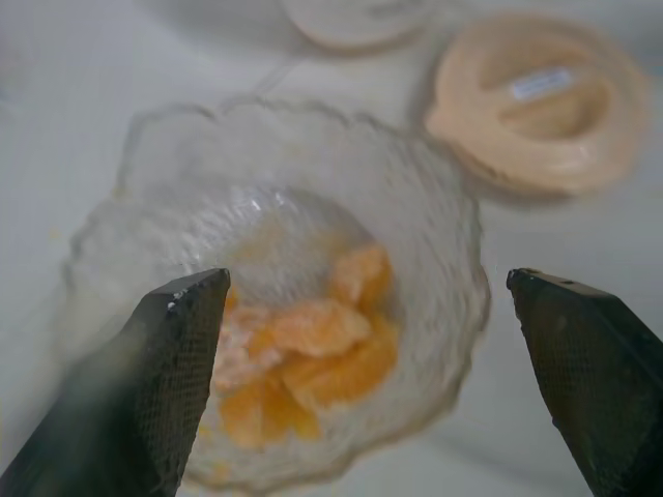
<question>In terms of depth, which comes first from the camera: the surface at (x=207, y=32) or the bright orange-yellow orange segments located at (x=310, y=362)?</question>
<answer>the bright orange-yellow orange segments located at (x=310, y=362)</answer>
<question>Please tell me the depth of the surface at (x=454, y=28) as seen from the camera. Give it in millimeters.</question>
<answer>about 312 millimeters</answer>
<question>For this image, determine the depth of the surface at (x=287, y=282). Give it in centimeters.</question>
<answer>about 23.9 centimeters</answer>
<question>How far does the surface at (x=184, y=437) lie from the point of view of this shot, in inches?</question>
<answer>about 2.9 inches</answer>
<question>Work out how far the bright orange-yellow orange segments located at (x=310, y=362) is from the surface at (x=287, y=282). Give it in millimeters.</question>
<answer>about 55 millimeters</answer>
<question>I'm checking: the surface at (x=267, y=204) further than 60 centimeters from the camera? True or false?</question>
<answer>false</answer>
